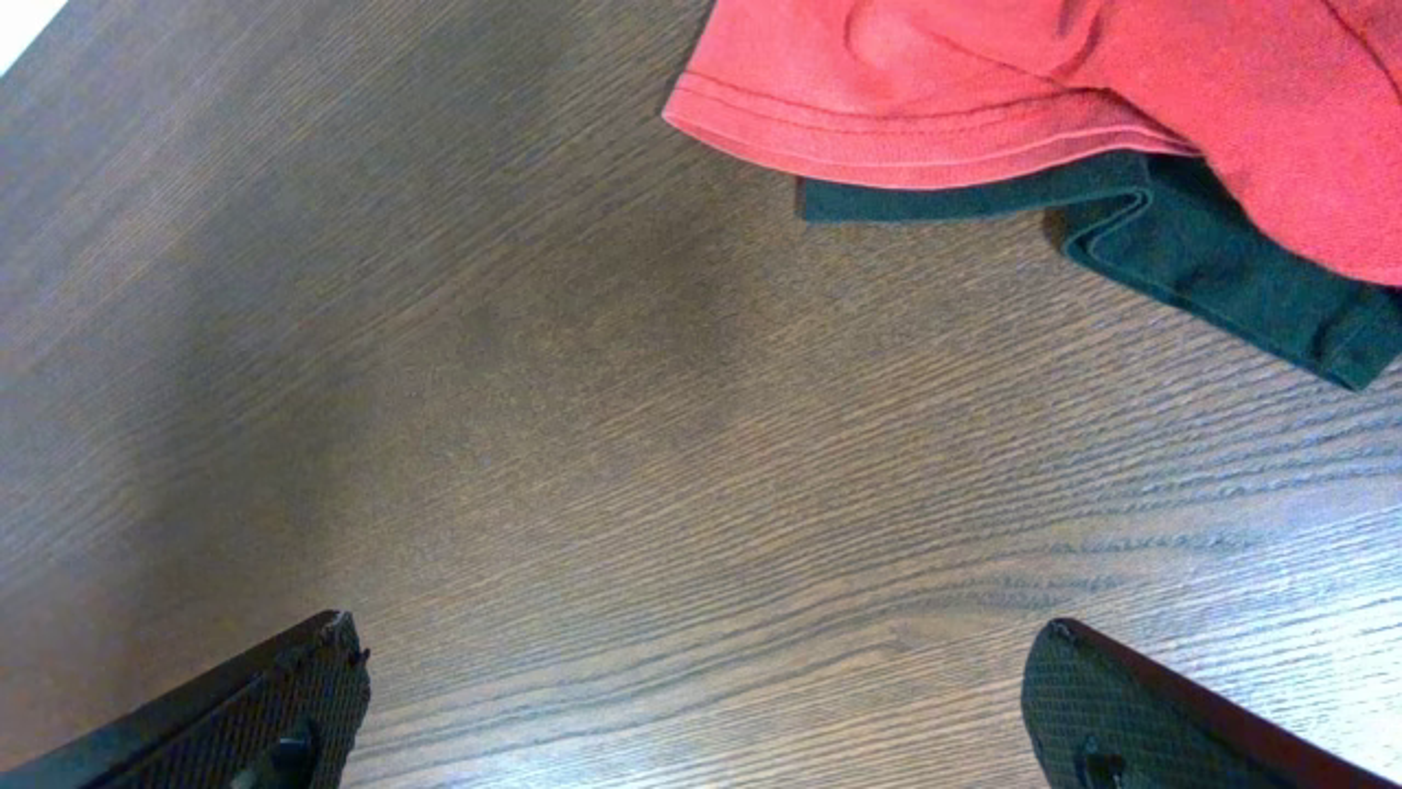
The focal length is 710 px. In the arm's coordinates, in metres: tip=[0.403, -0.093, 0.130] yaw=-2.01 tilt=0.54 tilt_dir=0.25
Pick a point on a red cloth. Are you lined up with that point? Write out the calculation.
Red cloth: at (912, 95)
Going straight down, the gripper lands at: (854, 495)
Error right in the image ~ 0.018 m
Error up in the image ~ 0.120 m
Image right, in the arm's axes = (cos(yaw), sin(yaw)) = (cos(-2.01), sin(-2.01)) = (-0.425, -0.905)
Image up, in the arm's axes = (-sin(yaw), cos(yaw)) = (0.905, -0.425)
Move = error right * image right + error up * image up = 0.018 * (-0.425, -0.905) + 0.120 * (0.905, -0.425) = (0.101, -0.067) m
Goal = tip + move = (0.403, -0.093) + (0.101, -0.067) = (0.504, -0.160) m
Length of the move = sqrt(0.101**2 + (-0.067)**2) = 0.121 m
Lined up (within 0.02 m)? 0.121 >= 0.02, so no
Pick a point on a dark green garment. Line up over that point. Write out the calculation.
Dark green garment: at (1162, 231)
Going straight down, the gripper lands at: (854, 495)
Error right in the image ~ 0.082 m
Error up in the image ~ 0.076 m
Image right, in the arm's axes = (cos(yaw), sin(yaw)) = (cos(-2.01), sin(-2.01)) = (-0.425, -0.905)
Image up, in the arm's axes = (-sin(yaw), cos(yaw)) = (0.905, -0.425)
Move = error right * image right + error up * image up = 0.082 * (-0.425, -0.905) + 0.076 * (0.905, -0.425) = (0.034, -0.107) m
Goal = tip + move = (0.403, -0.093) + (0.034, -0.107) = (0.437, -0.200) m
Length of the move = sqrt(0.034**2 + (-0.107)**2) = 0.112 m
Already lined up (within 0.02 m)? 0.112 >= 0.02, so no
